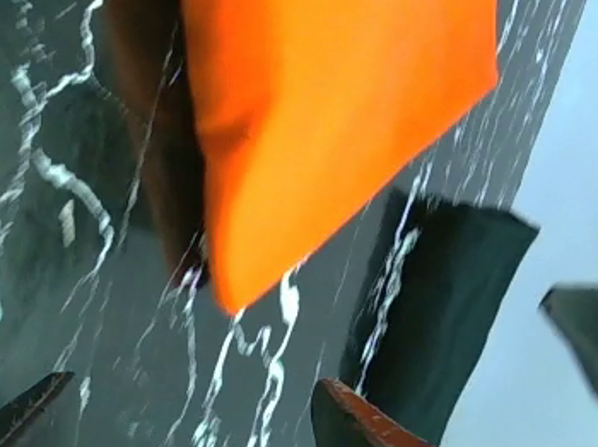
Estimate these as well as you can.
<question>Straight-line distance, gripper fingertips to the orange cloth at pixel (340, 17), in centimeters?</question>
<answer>11.4 centimeters.</answer>
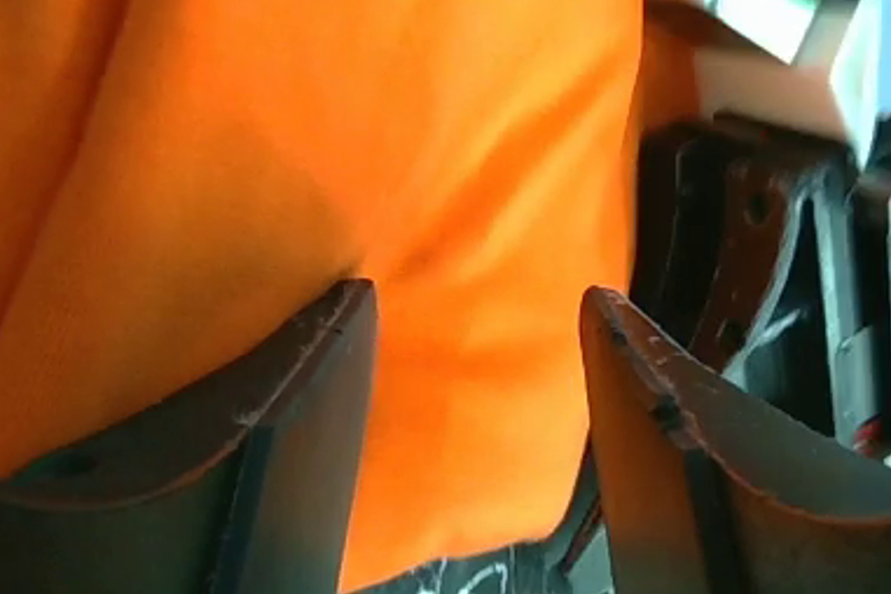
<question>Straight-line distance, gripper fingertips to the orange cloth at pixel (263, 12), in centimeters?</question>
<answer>6.1 centimeters.</answer>
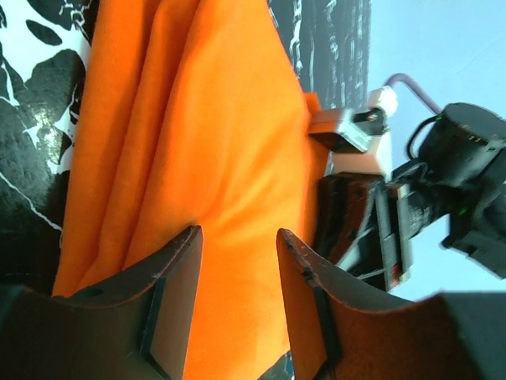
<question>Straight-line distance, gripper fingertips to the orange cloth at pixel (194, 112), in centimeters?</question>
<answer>5.8 centimeters.</answer>
